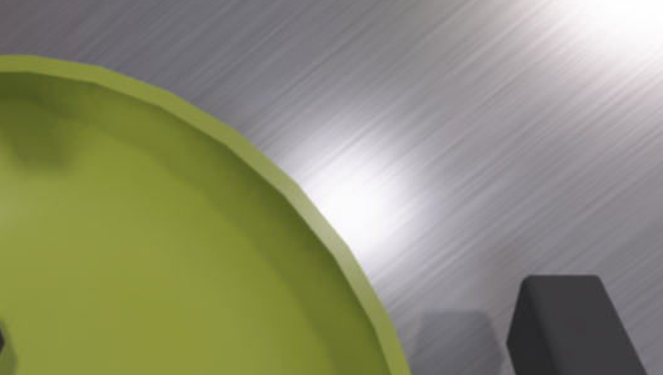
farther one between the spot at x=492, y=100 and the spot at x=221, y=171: spot at x=492, y=100
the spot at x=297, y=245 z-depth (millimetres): 128
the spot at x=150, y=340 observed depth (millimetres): 154
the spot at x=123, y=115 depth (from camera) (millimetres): 128
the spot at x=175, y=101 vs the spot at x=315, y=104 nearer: spot at x=175, y=101
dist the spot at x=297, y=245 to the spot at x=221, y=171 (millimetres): 20
